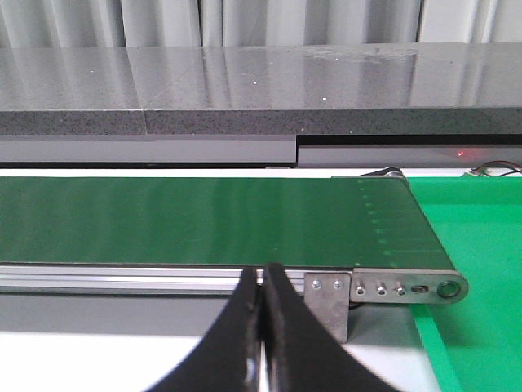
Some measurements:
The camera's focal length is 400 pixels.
### sideways move needed to align with the metal bracket at 327,289 in centimetres? Roughly is fine.
Right: 5 centimetres.

### By how much should the gripper move forward to bring its tips level with the metal bracket at 327,289 in centimetres? Roughly is fine.
15 centimetres.

